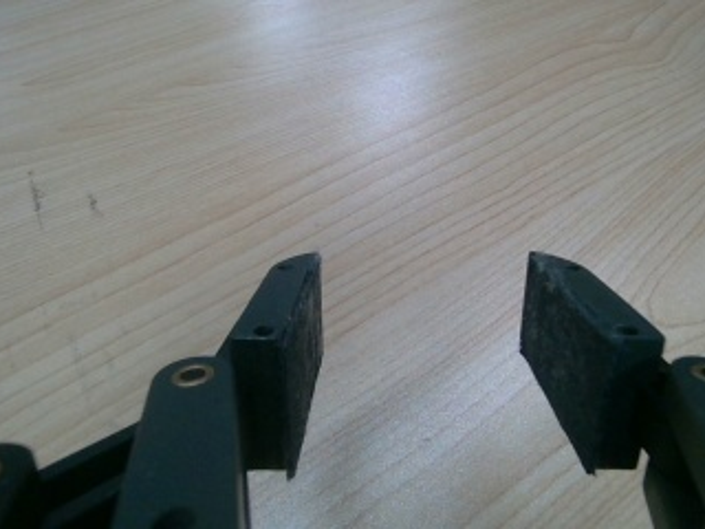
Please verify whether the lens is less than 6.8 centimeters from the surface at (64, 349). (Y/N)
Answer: N
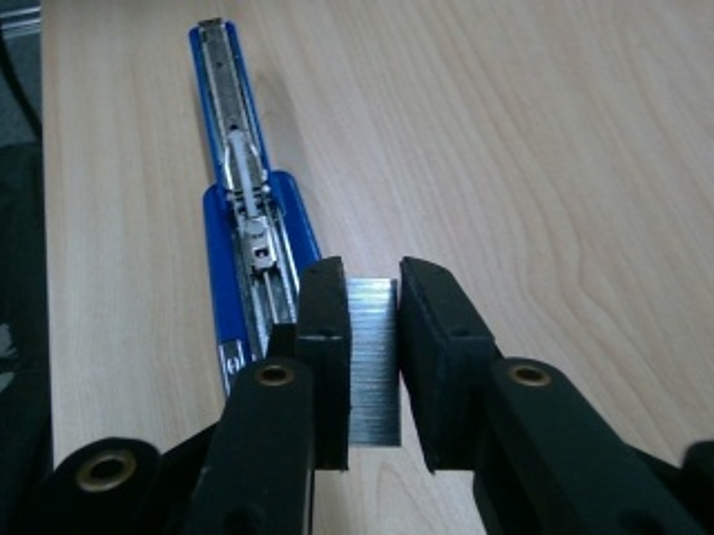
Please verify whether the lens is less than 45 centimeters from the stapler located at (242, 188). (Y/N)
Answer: Y
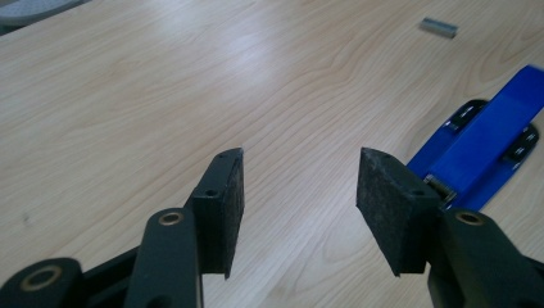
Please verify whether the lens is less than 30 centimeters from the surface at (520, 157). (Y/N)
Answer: Y
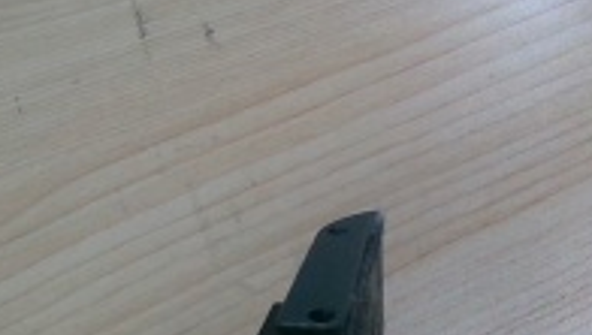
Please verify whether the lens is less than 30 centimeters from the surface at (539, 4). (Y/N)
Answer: Y
